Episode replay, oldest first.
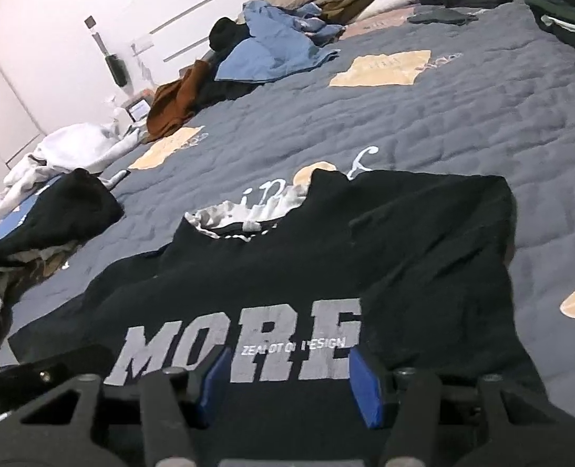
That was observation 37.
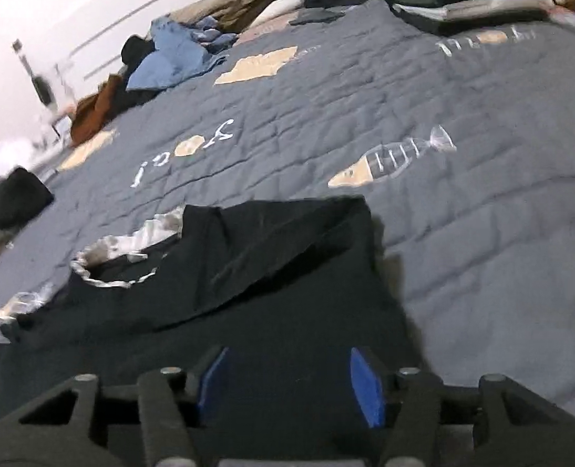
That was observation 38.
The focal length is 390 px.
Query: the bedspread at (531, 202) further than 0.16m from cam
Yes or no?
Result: Yes
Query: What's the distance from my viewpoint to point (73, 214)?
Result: 0.651m
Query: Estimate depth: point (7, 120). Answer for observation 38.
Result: 1.916m
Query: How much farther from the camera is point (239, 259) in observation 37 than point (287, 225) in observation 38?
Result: 0.084m
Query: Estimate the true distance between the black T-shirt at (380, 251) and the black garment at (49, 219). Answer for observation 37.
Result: 0.639m
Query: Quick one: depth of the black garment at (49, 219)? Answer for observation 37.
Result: 0.657m
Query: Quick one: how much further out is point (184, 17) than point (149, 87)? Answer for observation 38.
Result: 0.213m
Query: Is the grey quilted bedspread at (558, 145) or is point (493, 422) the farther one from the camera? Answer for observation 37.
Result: The grey quilted bedspread at (558, 145)
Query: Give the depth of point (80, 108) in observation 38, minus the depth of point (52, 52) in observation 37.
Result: -0.650m
